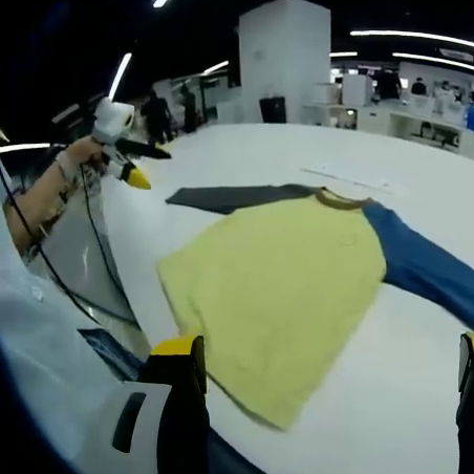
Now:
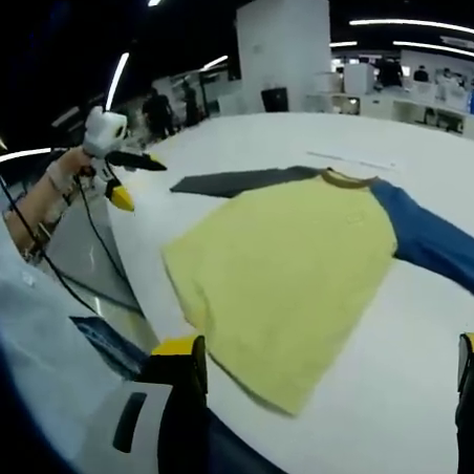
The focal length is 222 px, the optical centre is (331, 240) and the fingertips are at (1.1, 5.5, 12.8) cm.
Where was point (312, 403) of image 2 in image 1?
[301, 420]
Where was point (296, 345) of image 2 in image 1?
[287, 365]
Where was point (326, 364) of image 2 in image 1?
[315, 383]
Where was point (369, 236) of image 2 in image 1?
[361, 259]
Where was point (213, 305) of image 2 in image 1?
[208, 324]
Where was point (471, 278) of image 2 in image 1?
[457, 303]
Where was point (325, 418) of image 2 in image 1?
[313, 433]
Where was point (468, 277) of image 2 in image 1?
[454, 302]
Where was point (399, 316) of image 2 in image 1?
[385, 339]
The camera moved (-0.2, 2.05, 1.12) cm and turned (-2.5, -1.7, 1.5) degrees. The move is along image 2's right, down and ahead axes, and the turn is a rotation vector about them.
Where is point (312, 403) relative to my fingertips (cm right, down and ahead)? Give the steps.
In image 1: (301, 420)
Lens distortion: too large to triangulate
Depth ≈ 16.5 cm
Right of the camera ≈ -1.7 cm
Down from the camera ≈ 15.2 cm
Offset = (right, down, depth) - fingertips = (-1.7, 15.2, 16.5) - (1.1, 5.5, 12.8) = (-2.8, 9.7, 3.7) cm
Between the fingers? no
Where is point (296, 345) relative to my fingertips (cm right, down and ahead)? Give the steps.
In image 1: (287, 365)
Lens distortion: too large to triangulate
Depth ≈ 20.7 cm
Right of the camera ≈ -3.6 cm
Down from the camera ≈ 10.7 cm
Offset = (right, down, depth) - fingertips = (-3.6, 10.7, 20.7) - (1.1, 5.5, 12.8) = (-4.7, 5.2, 7.9) cm
Between the fingers? no
